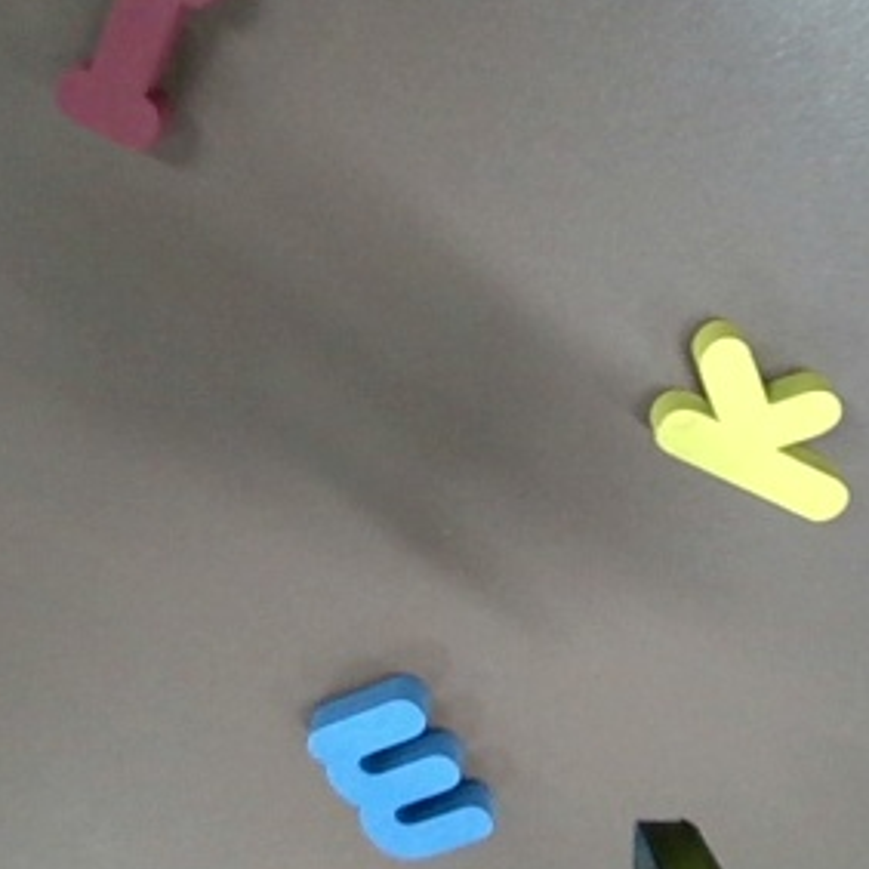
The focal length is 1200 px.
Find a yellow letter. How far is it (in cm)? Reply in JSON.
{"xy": [756, 423], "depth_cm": 18.4}
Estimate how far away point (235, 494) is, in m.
0.207
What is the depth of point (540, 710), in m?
0.220
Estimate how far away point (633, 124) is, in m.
0.174
